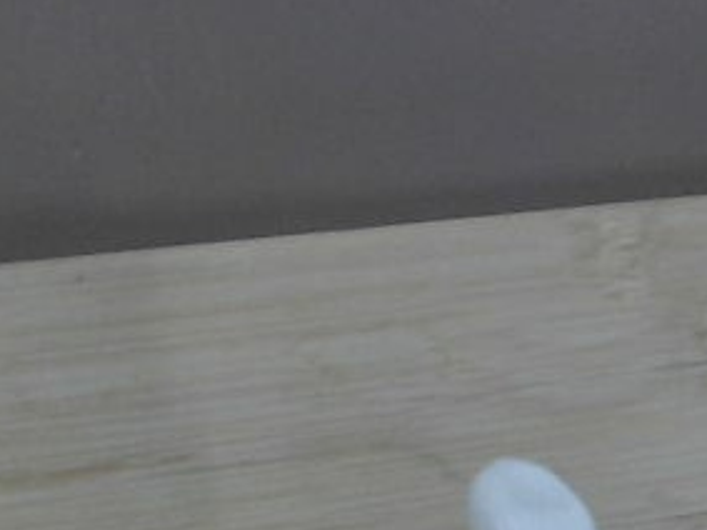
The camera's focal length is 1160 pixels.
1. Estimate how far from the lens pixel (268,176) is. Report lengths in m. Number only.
0.241
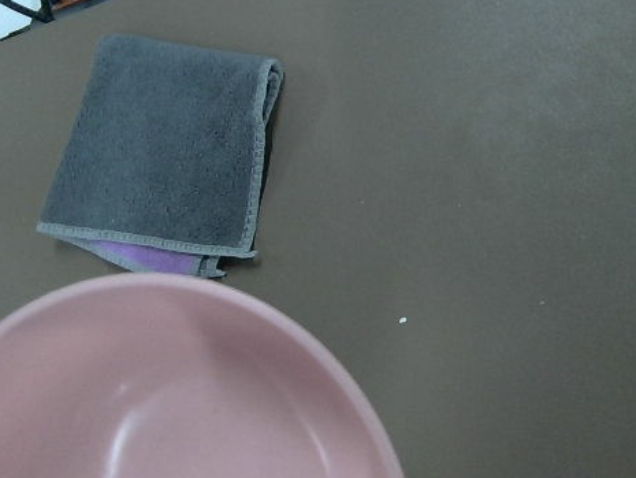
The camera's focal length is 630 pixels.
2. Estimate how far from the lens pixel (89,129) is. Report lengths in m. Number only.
0.367
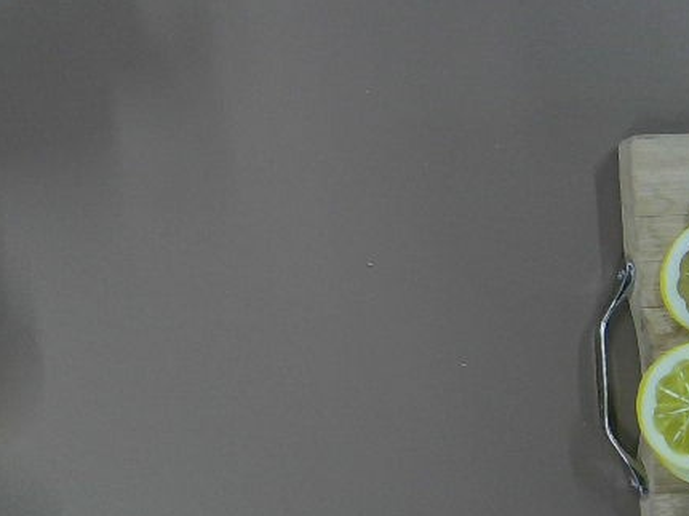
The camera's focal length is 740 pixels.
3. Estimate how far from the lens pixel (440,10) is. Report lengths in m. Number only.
0.385
